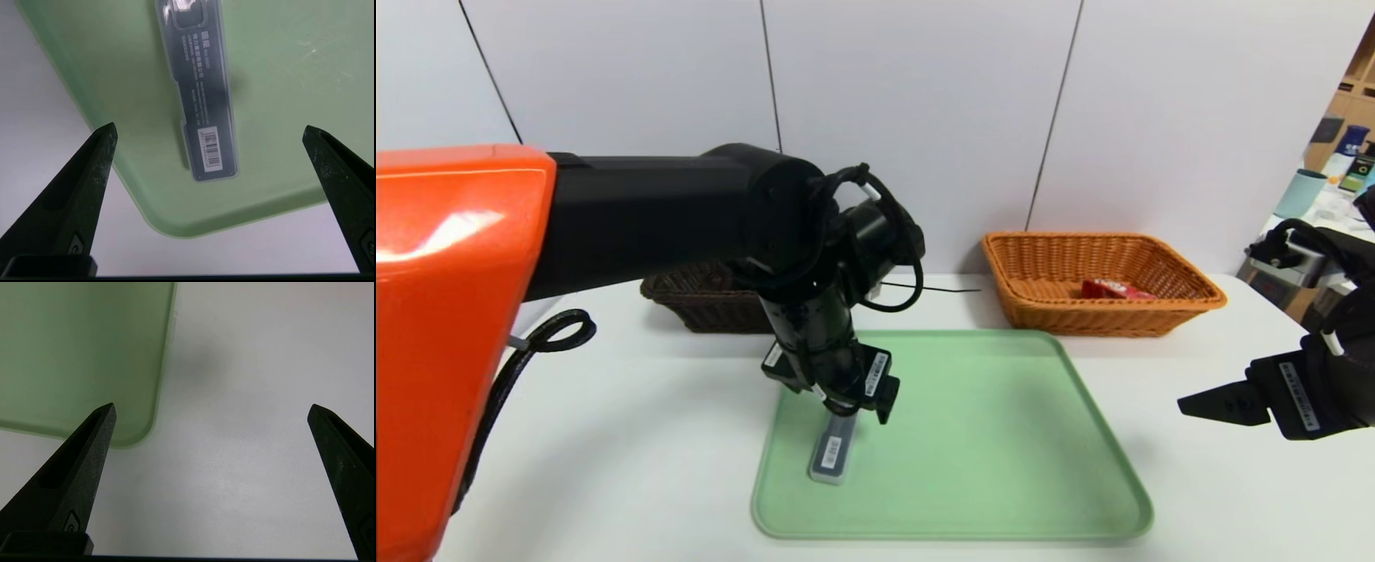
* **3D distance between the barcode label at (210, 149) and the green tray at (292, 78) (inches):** 2.9
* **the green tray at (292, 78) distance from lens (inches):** 6.5
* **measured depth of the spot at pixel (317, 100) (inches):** 6.7
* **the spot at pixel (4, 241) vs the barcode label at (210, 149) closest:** spot at pixel (4, 241)
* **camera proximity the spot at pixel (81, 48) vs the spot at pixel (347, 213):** spot at pixel (347, 213)
